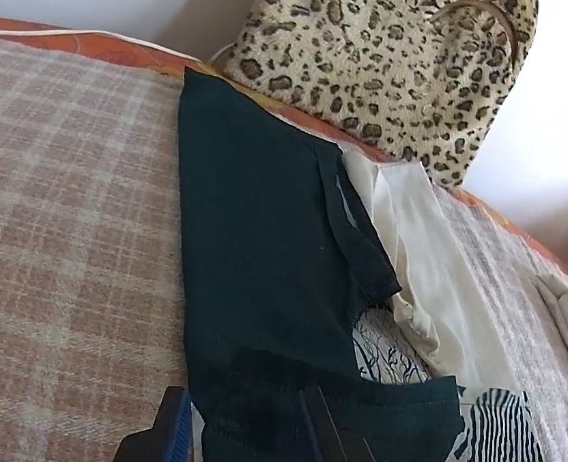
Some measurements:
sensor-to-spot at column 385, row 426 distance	19 cm.
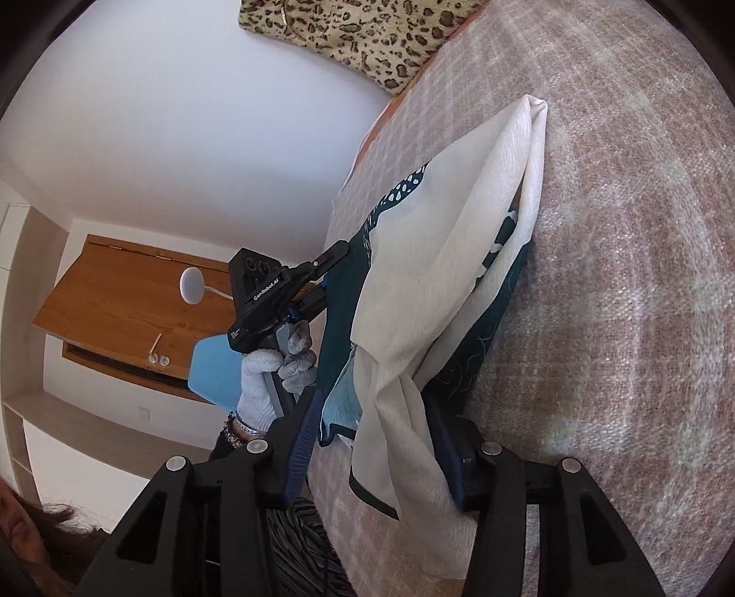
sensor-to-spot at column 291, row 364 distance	30 cm.
